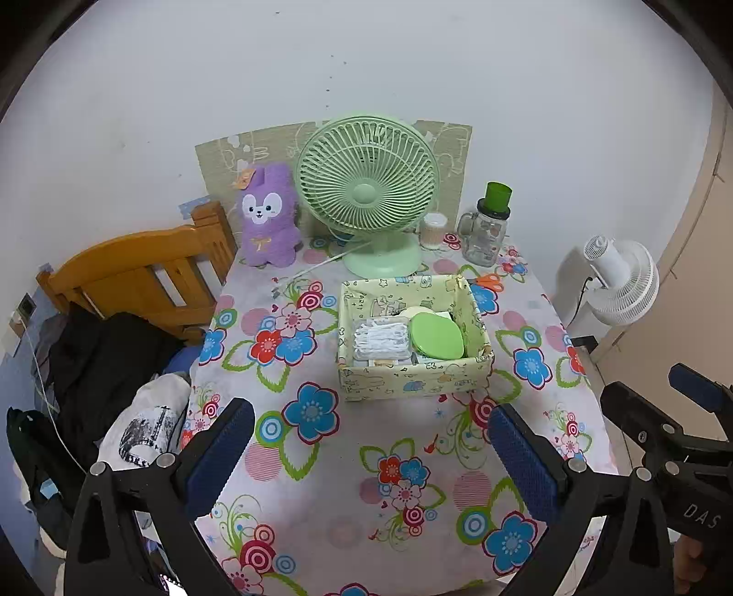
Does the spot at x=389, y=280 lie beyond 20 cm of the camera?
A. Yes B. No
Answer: A.
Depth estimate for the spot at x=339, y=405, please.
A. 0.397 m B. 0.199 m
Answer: A.
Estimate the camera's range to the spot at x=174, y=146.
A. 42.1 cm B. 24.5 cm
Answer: A.
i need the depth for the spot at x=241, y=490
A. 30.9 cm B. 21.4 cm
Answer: A.
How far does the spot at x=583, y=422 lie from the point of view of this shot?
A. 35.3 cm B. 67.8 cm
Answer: A.
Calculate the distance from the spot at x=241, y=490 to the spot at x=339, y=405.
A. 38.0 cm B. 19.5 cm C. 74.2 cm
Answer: B.
